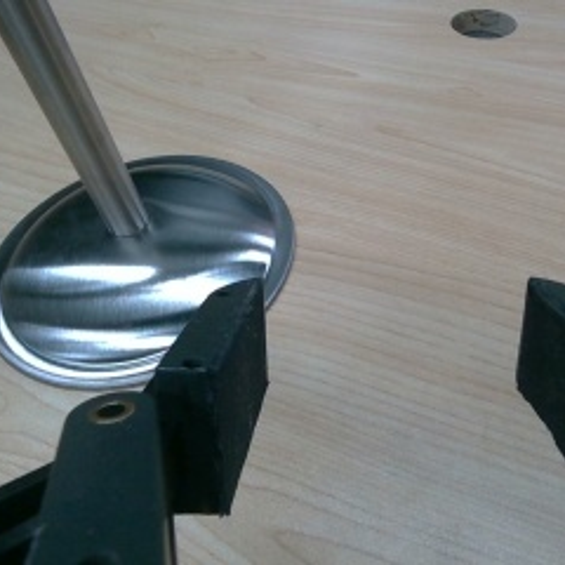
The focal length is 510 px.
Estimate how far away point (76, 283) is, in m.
0.230
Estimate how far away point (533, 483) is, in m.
0.174
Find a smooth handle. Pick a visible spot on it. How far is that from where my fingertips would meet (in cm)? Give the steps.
Where the fingertips would meet: at (390, 312), depth ~ 11.2 cm
Smooth handle: at (64, 104), depth ~ 18.4 cm
Ahead = object depth - fingertip depth = 18.4 - 11.2 = 7.2 cm
Right of the fingertips ~ -11.2 cm
Down from the fingertips ~ -7.1 cm
Total distance = sqrt(ahead**2 + right**2 + down**2) = sqrt(7.2**2 + (-11.2)**2 + (-7.1)**2) = 15.1 cm
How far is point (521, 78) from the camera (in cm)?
33.4
